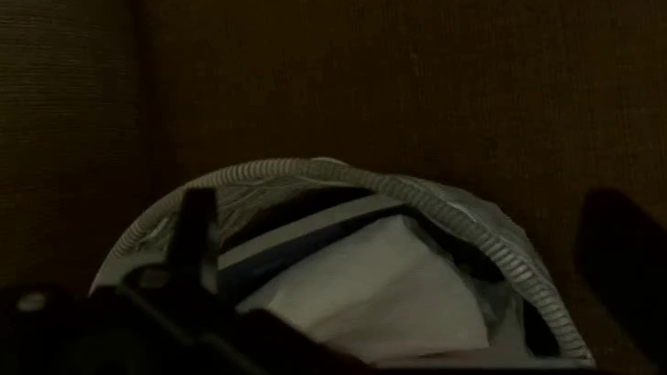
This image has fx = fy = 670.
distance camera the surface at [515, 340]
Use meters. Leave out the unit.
0.422
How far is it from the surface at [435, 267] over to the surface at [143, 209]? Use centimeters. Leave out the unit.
36.5
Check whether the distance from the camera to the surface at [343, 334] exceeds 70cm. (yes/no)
No.
